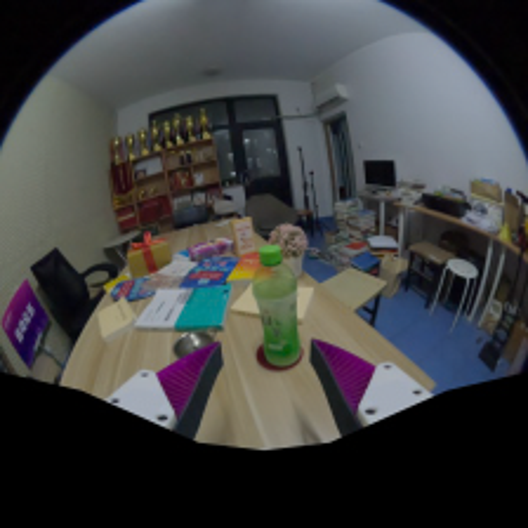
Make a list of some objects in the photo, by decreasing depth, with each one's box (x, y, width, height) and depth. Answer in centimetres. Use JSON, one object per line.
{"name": "black computer monitor", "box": [363, 160, 33, 29], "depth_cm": 212.4}
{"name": "yellow gift box", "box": [127, 231, 45, 47], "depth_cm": 75.4}
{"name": "pink flower bouquet", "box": [269, 224, 40, 35], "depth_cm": 55.5}
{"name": "beige notepad", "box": [231, 285, 83, 38], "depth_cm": 51.3}
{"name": "teal and white book", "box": [174, 285, 57, 47], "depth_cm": 50.5}
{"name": "beige notepad", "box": [99, 297, 38, 45], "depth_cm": 46.9}
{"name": "metal bowl", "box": [174, 332, 40, 26], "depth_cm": 33.6}

